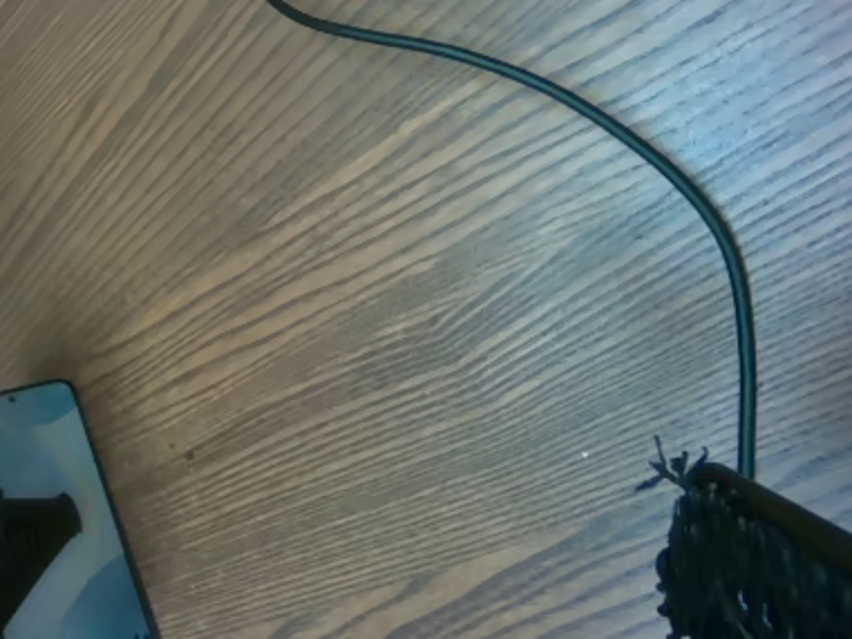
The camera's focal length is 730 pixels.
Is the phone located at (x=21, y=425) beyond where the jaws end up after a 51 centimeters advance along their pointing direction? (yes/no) No.
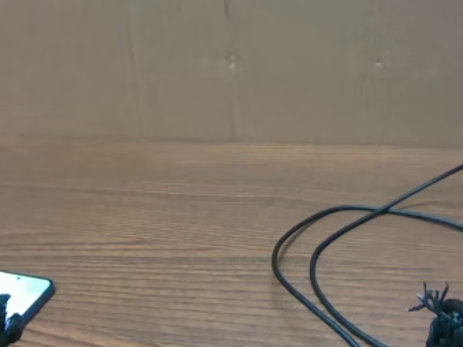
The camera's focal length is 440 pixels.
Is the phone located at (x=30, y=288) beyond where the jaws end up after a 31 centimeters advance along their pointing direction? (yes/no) No.
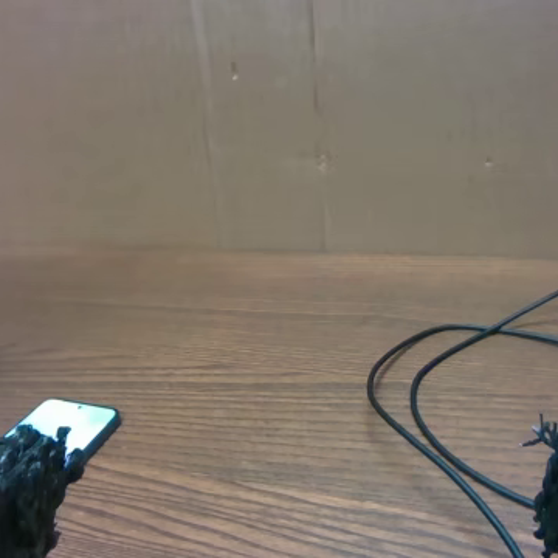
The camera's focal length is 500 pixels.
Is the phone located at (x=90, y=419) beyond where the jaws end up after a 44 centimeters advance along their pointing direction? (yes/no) No.
